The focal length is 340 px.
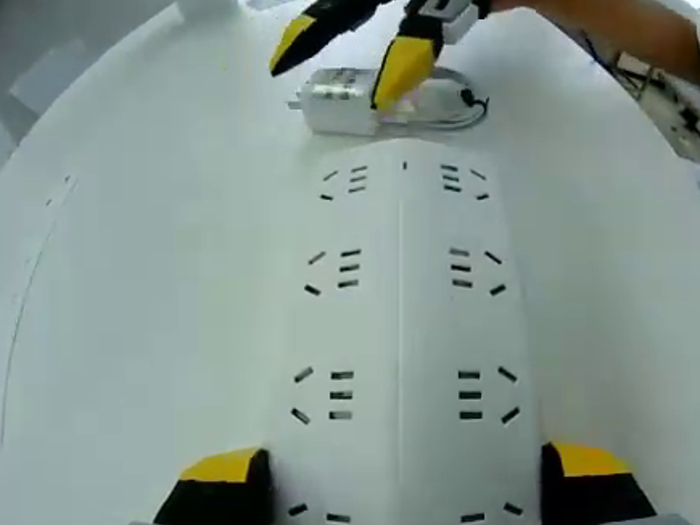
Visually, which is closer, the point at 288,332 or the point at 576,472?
the point at 576,472

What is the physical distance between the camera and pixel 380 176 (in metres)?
0.144

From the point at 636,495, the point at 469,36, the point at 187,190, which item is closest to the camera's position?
the point at 636,495

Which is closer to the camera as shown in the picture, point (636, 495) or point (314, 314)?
point (636, 495)

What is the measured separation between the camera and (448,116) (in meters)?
0.210

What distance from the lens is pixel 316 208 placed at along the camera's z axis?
148 mm

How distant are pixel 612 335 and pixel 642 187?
0.124m

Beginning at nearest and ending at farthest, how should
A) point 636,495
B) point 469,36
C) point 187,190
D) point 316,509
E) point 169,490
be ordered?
point 636,495 < point 316,509 < point 169,490 < point 187,190 < point 469,36

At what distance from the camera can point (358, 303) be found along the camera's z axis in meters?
0.116

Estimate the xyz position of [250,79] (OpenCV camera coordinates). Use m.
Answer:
(-0.102, -0.178, 0.289)

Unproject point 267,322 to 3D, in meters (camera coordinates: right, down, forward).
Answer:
(-0.037, 0.026, 0.149)

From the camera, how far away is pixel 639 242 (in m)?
0.142

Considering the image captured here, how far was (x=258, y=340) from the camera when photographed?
0.476 ft

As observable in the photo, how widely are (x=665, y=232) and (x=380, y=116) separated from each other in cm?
19.5

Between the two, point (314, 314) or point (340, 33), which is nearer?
point (314, 314)

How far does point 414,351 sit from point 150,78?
20.32 inches

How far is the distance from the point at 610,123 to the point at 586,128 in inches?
1.42

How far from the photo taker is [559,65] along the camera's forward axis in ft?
0.848

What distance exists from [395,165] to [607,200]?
13.4cm

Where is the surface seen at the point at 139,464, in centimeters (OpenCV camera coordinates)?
(-10.7, 9.2, 12.0)

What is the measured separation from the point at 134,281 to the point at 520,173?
237mm

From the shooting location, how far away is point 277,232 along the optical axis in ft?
0.577

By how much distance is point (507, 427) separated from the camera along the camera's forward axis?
0.090 meters
